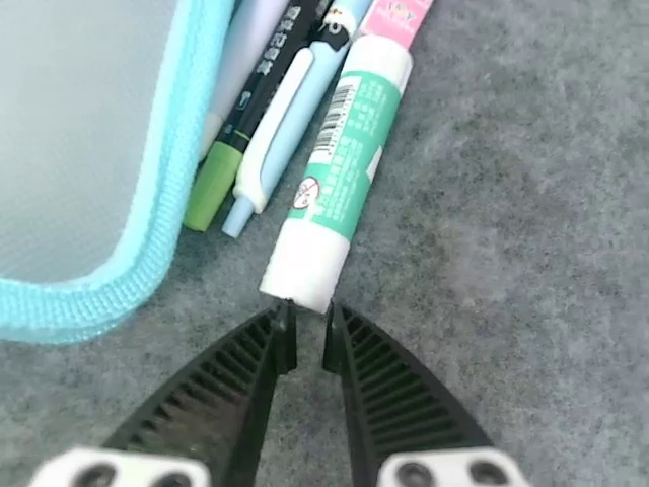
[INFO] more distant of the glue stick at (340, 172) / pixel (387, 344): the glue stick at (340, 172)
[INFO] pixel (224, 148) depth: 131 mm
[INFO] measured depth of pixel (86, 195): 128 mm
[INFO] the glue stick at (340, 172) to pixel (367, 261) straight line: 29 mm
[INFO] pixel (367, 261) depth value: 142 mm
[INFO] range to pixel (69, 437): 121 mm
